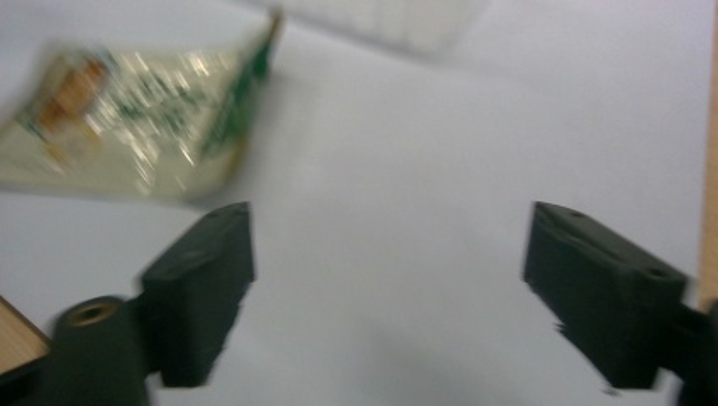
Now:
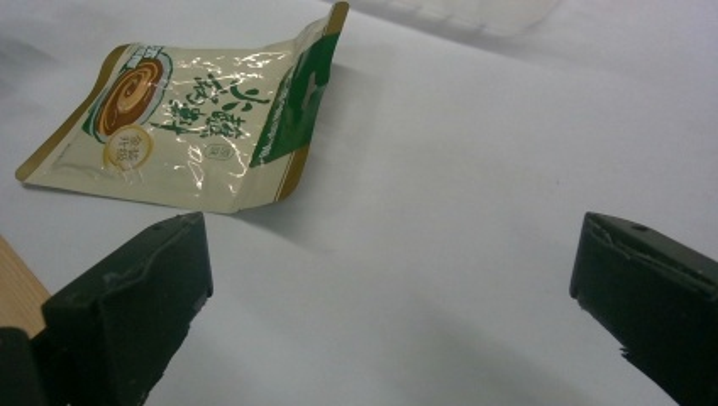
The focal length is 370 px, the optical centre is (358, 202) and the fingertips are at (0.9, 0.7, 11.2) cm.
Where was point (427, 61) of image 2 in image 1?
[358, 71]
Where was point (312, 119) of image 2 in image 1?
[253, 120]
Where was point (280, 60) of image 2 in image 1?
[228, 70]
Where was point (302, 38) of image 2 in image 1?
[247, 49]
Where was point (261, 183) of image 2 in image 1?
[208, 177]
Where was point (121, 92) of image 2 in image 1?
[67, 94]
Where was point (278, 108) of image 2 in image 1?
[225, 111]
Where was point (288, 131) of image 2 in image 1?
[233, 131]
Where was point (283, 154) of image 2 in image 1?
[227, 151]
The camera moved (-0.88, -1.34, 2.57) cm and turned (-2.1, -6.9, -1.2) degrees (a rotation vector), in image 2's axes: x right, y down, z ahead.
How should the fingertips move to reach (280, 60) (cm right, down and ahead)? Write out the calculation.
Same point in image 1: (228, 70)
Lens distortion: small
Corrected for the turn = (228, 70) rotated by (2.1, 6.9, 1.2) degrees = (278, 57)
Parallax in y = 57 - 60 = -3 px, too small to triangulate
Depth by eye ≈ 23.7 cm
Right of the camera = (x - centre x) × depth / focal length = (280 - 358) × 23.7 / 370 = -5.0 cm
Down from the camera = (y - centre y) × depth / focal length = (60 - 202) × 23.7 / 370 = -9.1 cm
Offset = (right, down, depth) - fingertips = (-5.0, -9.1, 23.7) - (0.9, 0.7, 11.2) = (-5.9, -9.8, 12.5) cm
Would the fingertips close on that exact spot? no
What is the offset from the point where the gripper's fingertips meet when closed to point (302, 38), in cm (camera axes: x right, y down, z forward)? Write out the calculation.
Same point in image 1: (247, 49)
Lens distortion: small
Corrected for the turn = (247, 49) rotated by (2.1, 6.9, 1.2) degrees = (296, 36)
Parallax in x = 296 - 302 = -6 px, too small to triangulate
Depth by eye ≈ 23.2 cm
Right of the camera = (x - centre x) × depth / focal length = (302 - 358) × 23.2 / 370 = -3.5 cm
Down from the camera = (y - centre y) × depth / focal length = (38 - 202) × 23.2 / 370 = -10.3 cm
Offset = (right, down, depth) - fingertips = (-3.5, -10.3, 23.2) - (0.9, 0.7, 11.2) = (-4.4, -11.0, 12.0) cm
Would the fingertips close on that exact spot? no
